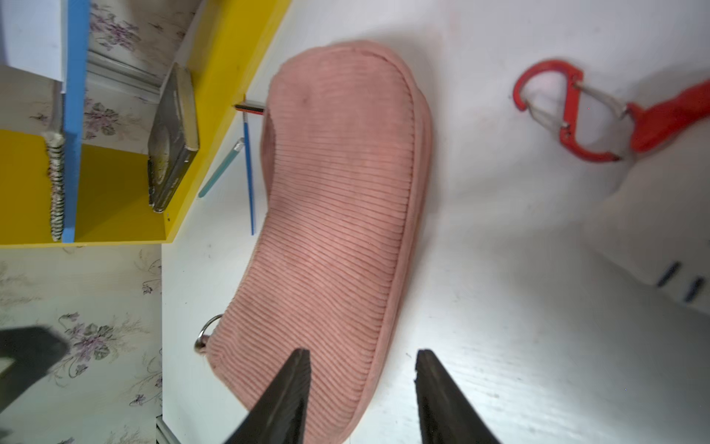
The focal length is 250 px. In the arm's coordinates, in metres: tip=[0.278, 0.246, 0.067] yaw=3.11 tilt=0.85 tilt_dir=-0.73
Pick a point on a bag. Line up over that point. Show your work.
Bag: pixel (337, 211)
Spot straight below the gripper: (431, 319)
Error right in the picture ≈ -0.050 m
Error up in the picture ≈ 0.058 m
Picture right, in the arm's axes = (cos(yaw), sin(yaw)) = (cos(3.11), sin(3.11)) = (-1.000, 0.032)
Picture up, in the arm's axes = (-sin(yaw), cos(yaw)) = (-0.032, -1.000)
Move = error right × picture right + error up × picture up = -0.050 × (-1.000, 0.032) + 0.058 × (-0.032, -1.000) = (0.048, -0.060) m
New position = tip + move = (0.278, 0.246) + (0.048, -0.060) = (0.326, 0.186) m
Distance to move = √(0.048² + (-0.060)²) = 0.077 m
Lined up already (within 0.02 m)? 0.077 ≥ 0.02, so no
